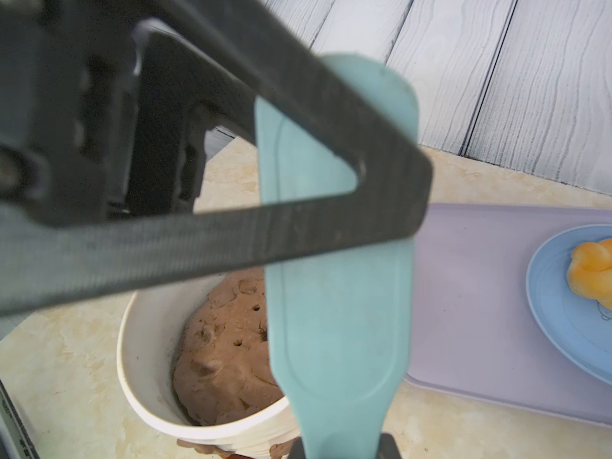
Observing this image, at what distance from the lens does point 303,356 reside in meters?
0.068

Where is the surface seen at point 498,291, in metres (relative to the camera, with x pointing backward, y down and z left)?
(-0.356, 0.071, -0.235)

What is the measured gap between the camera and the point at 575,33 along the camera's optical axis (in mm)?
470

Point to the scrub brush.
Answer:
[336, 317]

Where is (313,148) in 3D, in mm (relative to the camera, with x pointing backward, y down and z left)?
(-59, -14, -2)

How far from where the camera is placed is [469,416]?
0.289 m

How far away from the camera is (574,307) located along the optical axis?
31.5cm

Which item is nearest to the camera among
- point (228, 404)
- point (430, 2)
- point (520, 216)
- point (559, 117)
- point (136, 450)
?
point (228, 404)

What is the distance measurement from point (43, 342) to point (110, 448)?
0.240 metres

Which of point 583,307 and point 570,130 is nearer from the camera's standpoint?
point 583,307

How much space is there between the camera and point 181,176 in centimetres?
9.5

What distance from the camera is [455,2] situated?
54.6 cm

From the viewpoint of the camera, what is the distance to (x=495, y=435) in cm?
27.4

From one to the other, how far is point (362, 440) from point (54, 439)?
0.524m

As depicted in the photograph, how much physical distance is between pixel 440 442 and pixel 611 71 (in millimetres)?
529

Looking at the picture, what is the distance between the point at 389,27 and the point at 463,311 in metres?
0.498

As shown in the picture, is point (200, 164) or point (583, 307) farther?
point (583, 307)

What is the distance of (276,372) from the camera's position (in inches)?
2.71
